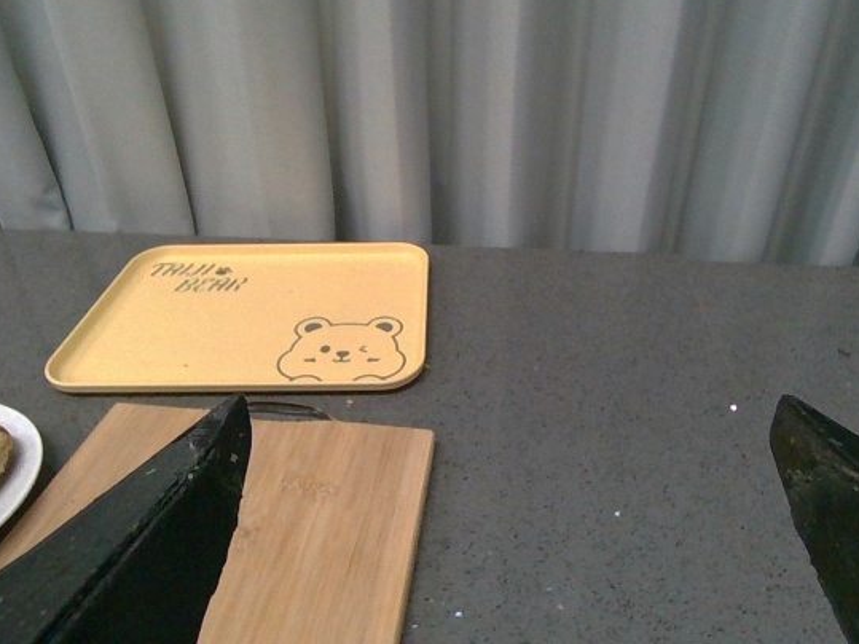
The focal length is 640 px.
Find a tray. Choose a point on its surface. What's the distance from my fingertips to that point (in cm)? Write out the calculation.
Where the fingertips would meet: at (495, 412), depth ≈ 10.0 cm
Tray: at (297, 318), depth ≈ 59.7 cm
Ahead = object depth − fingertip depth = 59.7 − 10.0 = 49.7 cm
Right of the fingertips ≈ -14.7 cm
Down from the fingertips ≈ 2.3 cm
Distance = √(ahead² + right² + down²) = √(49.7² + (-14.7)² + 2.3²) = 51.9 cm
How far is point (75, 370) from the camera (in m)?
0.534
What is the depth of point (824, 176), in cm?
67.6
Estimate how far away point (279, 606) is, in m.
0.331
